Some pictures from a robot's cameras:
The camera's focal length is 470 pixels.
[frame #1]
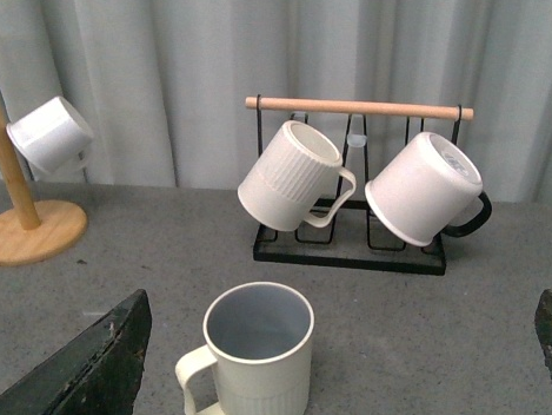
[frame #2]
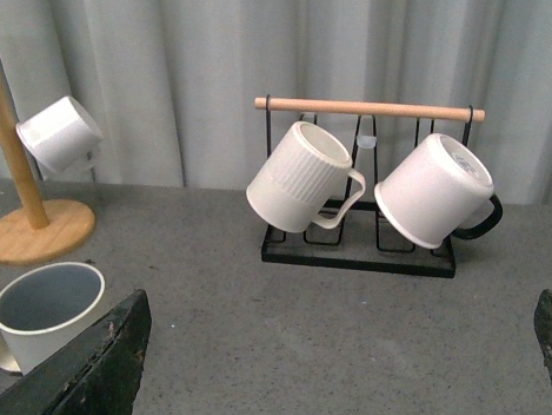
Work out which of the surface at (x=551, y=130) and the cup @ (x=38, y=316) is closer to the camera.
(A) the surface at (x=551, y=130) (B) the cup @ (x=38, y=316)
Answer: (B) the cup @ (x=38, y=316)
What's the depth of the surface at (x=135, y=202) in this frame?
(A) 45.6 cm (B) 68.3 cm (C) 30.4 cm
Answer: (B) 68.3 cm
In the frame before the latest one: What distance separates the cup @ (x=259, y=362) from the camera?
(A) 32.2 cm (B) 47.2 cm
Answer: (A) 32.2 cm
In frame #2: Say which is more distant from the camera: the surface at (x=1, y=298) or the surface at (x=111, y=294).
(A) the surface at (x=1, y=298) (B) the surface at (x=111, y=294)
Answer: (B) the surface at (x=111, y=294)
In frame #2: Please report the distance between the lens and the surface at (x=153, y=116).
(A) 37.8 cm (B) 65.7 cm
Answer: (B) 65.7 cm
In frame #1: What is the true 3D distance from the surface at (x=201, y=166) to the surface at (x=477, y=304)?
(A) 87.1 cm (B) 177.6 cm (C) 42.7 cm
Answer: (C) 42.7 cm
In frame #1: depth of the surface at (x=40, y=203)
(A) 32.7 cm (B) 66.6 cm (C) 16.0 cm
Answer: (B) 66.6 cm
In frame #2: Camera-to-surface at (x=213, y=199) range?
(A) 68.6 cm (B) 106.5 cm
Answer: (A) 68.6 cm
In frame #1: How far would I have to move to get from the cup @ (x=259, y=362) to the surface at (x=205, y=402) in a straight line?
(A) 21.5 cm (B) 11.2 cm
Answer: (B) 11.2 cm
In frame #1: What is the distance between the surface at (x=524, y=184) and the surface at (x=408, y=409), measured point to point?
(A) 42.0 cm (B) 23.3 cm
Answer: (A) 42.0 cm
